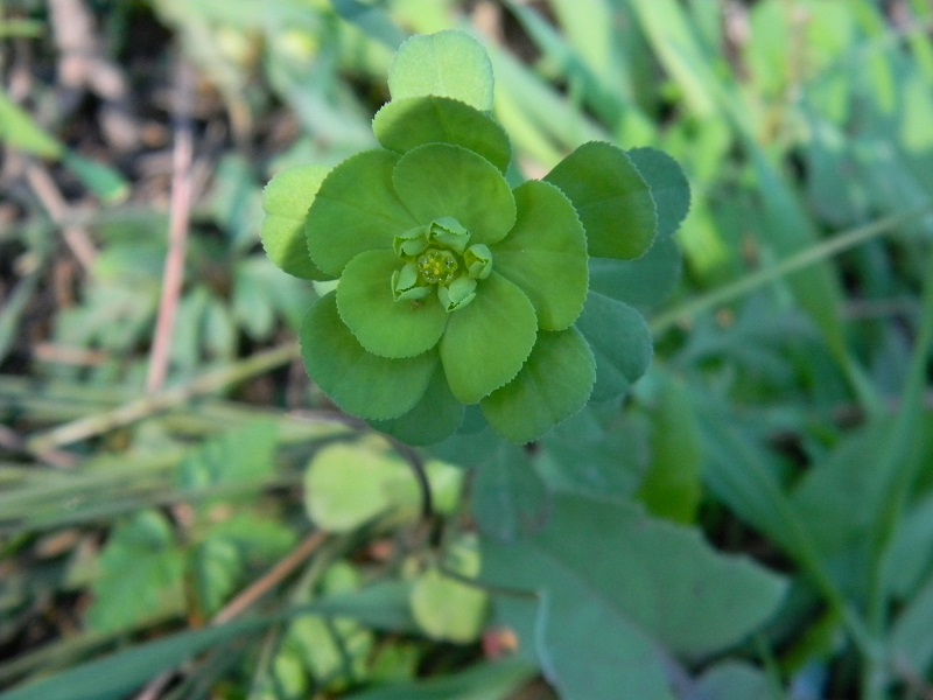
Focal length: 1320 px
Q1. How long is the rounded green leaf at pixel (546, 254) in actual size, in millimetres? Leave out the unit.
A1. 15

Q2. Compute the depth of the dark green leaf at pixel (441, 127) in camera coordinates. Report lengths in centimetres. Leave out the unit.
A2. 13.0

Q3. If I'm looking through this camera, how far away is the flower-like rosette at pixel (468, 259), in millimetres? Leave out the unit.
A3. 135

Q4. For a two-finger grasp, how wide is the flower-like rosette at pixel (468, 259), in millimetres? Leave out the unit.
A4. 41

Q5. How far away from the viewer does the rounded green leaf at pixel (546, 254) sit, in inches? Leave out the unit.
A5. 5.2

